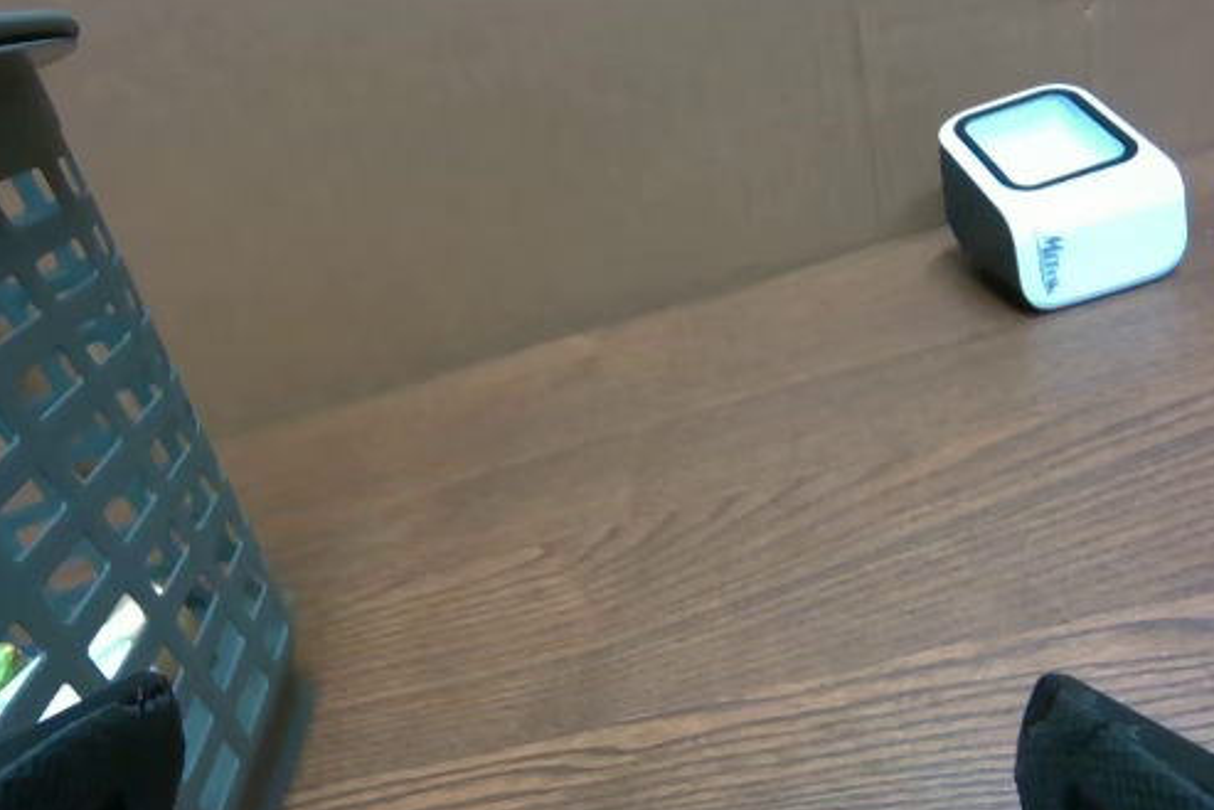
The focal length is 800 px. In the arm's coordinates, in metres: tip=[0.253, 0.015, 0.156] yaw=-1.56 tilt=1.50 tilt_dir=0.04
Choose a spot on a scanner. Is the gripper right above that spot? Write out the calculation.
Scanner: pixel (1065, 198)
Where the gripper would land: below the picture
Error right in the picture ≈ 0.233 m
Error up in the picture ≈ 0.365 m
Picture right, in the arm's axes = (cos(yaw), sin(yaw)) = (cos(-1.56), sin(-1.56)) = (0.011, -1.000)
Picture up, in the arm's axes = (-sin(yaw), cos(yaw)) = (1.000, 0.011)
Move = error right × picture right + error up × picture up = 0.233 × (0.011, -1.000) + 0.365 × (1.000, 0.011) = (0.368, -0.229) m
Target = tip + move = (0.253, 0.015) + (0.368, -0.229) = (0.621, -0.214) m
Length of the move = √(0.368² + (-0.229)²) = 0.433 m
Lined up (within 0.02 m)? 0.433 ≥ 0.02, so no
